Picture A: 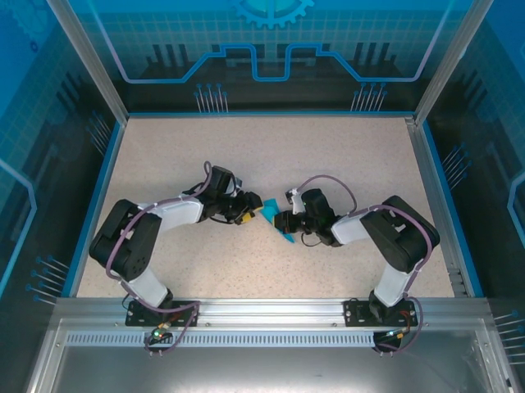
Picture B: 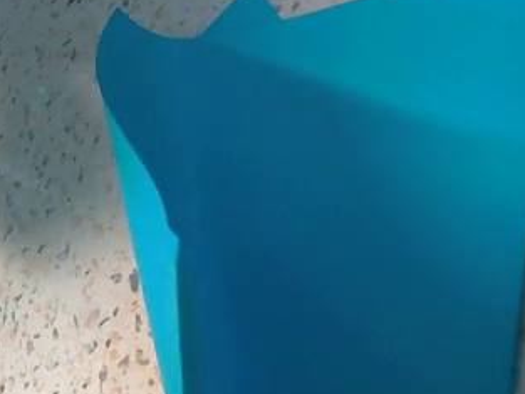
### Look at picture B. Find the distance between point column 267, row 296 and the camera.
116 millimeters

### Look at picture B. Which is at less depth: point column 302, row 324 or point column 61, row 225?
point column 302, row 324

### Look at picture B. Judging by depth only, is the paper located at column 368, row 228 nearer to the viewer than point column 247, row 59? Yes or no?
yes

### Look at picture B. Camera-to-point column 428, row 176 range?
106 millimeters

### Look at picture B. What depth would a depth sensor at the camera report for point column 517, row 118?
102 millimeters

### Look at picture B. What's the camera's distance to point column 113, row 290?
143 millimeters

